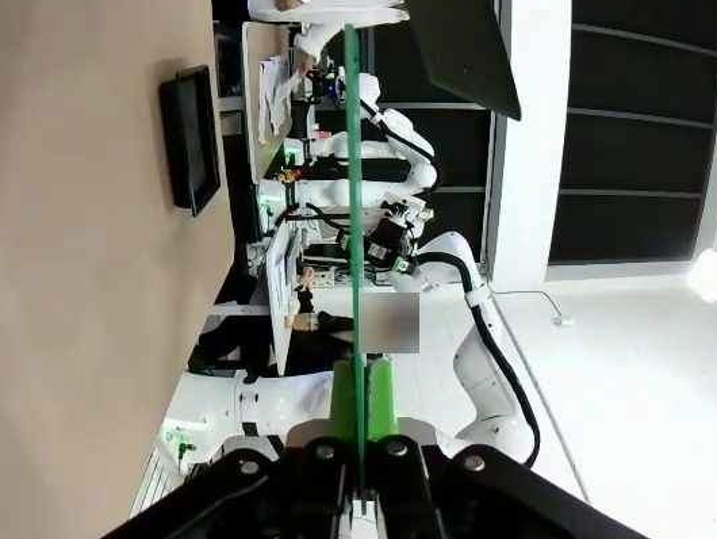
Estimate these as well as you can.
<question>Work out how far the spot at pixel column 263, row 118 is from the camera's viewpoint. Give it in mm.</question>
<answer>1878 mm</answer>
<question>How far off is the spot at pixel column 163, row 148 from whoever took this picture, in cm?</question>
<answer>57.3 cm</answer>
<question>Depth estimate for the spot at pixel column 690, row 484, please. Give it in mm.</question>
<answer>2704 mm</answer>
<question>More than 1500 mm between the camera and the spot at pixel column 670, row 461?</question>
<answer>Yes</answer>
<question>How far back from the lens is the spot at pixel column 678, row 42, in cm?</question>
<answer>398.5 cm</answer>
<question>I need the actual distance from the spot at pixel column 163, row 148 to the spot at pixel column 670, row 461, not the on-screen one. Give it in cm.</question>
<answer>382.0 cm</answer>
